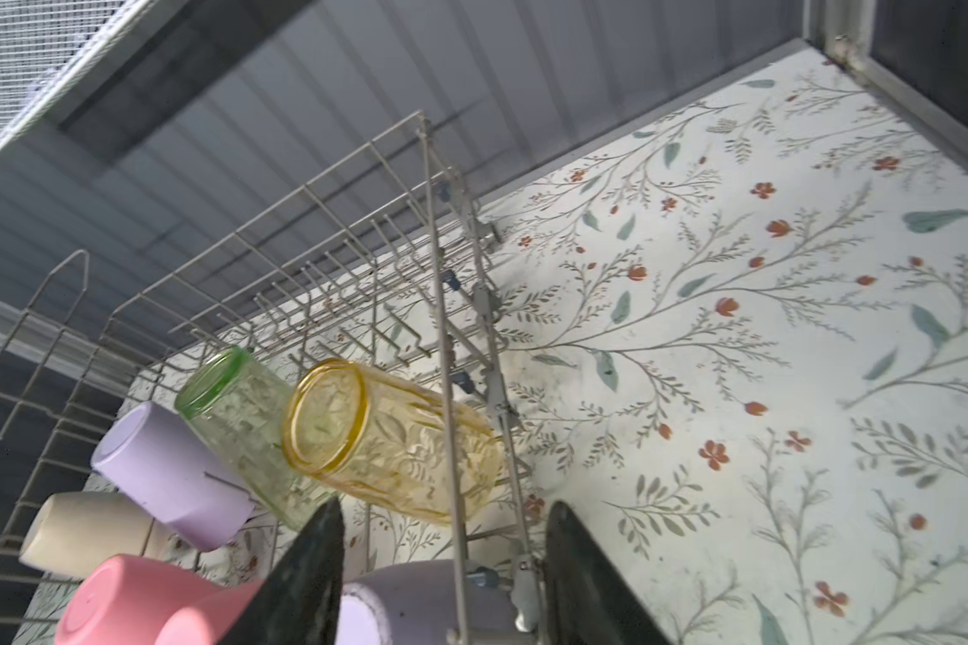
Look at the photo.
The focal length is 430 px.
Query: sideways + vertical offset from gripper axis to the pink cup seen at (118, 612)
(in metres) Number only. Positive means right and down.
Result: [-0.229, +0.237]
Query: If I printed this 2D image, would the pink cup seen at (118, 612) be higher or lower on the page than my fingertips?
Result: lower
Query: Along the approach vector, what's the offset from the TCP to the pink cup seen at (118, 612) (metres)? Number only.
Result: 0.106
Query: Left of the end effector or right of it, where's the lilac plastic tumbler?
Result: left
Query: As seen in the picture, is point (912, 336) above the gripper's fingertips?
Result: yes
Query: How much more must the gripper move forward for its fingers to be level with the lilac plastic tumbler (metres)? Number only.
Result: 0.193
